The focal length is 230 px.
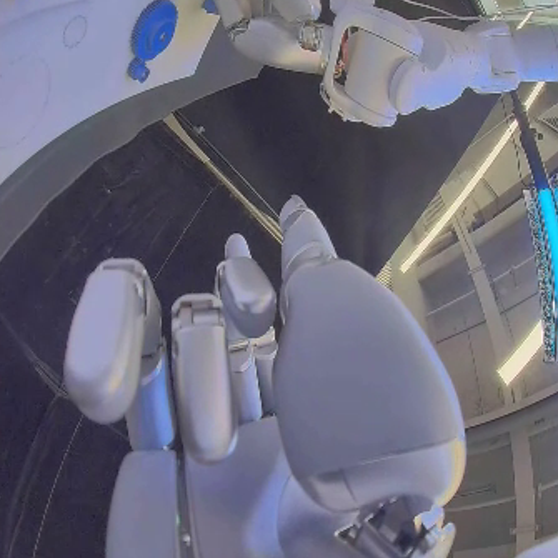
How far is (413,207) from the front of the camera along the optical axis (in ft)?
4.122

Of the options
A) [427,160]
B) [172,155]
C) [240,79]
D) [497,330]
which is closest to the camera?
[240,79]

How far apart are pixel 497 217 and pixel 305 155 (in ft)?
10.045

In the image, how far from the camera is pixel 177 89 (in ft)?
1.051

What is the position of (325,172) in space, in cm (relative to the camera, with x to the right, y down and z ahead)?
(24.7, -46.4, 114.9)

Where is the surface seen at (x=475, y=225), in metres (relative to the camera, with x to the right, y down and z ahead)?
(2.697, -0.606, 2.326)

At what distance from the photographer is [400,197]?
1.222 metres

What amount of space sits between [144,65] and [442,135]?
1.514 m

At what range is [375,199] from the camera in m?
1.226

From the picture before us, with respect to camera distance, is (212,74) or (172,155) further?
(172,155)

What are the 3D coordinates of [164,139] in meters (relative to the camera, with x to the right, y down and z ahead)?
(-0.440, -0.418, 0.732)

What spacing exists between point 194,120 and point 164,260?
59.6 centimetres

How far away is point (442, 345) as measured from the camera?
7.053 feet

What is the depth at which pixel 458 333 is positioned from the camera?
2058 mm

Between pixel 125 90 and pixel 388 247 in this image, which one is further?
pixel 388 247

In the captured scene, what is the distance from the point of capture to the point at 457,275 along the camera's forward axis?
2.314m

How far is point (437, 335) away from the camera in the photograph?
2.247m

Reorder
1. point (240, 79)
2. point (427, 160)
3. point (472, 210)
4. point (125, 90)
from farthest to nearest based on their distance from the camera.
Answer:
point (472, 210)
point (427, 160)
point (240, 79)
point (125, 90)

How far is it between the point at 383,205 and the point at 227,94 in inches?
39.74

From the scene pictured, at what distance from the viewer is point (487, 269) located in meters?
2.052

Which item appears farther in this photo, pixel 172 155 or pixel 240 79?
pixel 172 155

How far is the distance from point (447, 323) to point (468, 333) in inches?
11.50

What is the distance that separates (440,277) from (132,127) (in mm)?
3227
